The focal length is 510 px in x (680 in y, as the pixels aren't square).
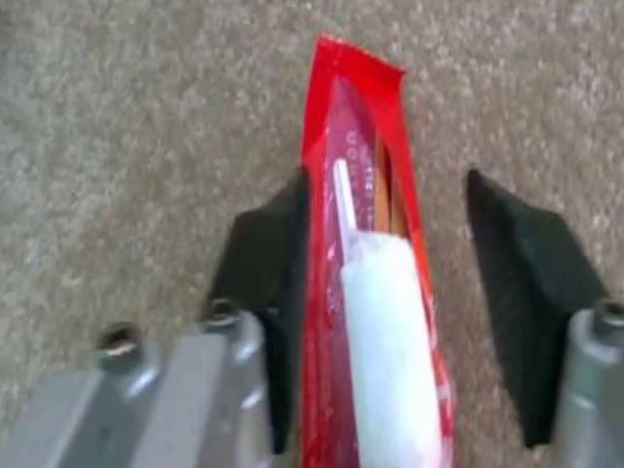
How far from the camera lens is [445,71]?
0.195 metres

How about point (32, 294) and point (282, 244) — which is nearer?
point (282, 244)

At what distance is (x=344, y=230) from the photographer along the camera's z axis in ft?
0.529

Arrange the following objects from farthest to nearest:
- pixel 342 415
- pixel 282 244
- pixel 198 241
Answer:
pixel 198 241 → pixel 342 415 → pixel 282 244

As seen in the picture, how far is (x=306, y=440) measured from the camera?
16.0 centimetres

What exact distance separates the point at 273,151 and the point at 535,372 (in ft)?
0.446

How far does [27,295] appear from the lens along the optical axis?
21.9 cm

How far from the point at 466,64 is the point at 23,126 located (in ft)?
0.668

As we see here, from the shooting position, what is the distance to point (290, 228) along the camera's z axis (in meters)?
0.106

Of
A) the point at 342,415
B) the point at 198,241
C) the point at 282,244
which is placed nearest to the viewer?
the point at 282,244

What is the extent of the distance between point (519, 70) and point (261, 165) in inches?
4.13

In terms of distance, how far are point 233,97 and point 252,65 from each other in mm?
14

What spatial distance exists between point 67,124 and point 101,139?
2.0cm

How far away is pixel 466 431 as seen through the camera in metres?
0.159

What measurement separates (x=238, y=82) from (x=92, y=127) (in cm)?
7.0

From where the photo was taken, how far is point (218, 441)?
7.3 cm

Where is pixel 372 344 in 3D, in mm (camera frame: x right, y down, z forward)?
(17, 23, 142)

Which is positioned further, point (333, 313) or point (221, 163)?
point (221, 163)

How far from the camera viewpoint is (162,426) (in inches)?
2.65

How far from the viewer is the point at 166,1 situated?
0.244 metres

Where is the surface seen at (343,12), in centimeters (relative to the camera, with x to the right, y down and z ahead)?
(1.4, -7.2, 21.7)

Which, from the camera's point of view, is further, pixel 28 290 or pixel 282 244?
pixel 28 290

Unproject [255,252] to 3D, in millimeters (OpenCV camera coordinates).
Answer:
(-11, 3, 100)
